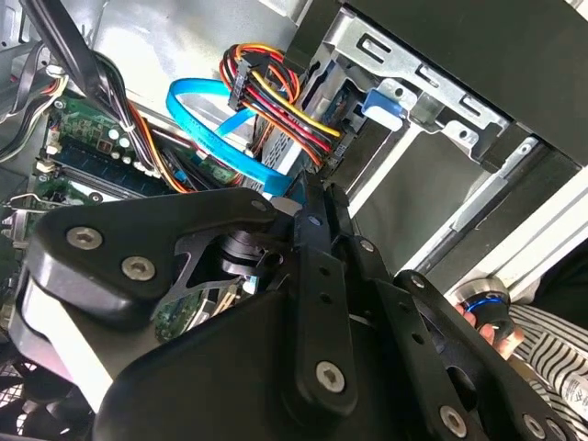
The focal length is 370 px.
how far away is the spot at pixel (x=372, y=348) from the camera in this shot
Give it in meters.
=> Close to 0.085 m.
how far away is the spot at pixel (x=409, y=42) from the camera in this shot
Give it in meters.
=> Close to 0.118 m.
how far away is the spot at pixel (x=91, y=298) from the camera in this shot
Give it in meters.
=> Close to 0.065 m.
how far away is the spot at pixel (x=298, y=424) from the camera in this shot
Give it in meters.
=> Close to 0.061 m.
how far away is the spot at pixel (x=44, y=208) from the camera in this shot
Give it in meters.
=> Close to 0.309 m.
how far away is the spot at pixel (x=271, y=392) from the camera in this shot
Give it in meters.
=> Close to 0.064 m.
